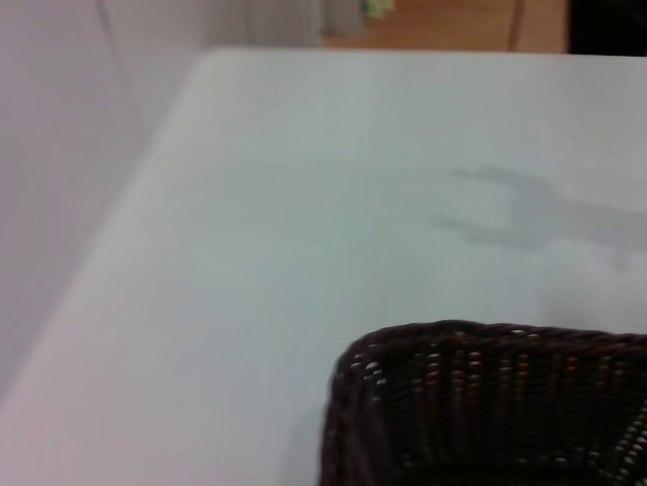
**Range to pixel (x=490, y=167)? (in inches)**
Around 22.0 in.

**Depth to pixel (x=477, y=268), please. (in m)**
Around 0.475 m.

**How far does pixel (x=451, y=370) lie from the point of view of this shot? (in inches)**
Around 14.9 in.

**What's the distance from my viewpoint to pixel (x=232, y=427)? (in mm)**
Around 397 mm.

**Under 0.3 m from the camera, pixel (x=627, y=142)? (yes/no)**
No.

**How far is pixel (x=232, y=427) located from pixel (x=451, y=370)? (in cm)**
Around 14.4 cm.

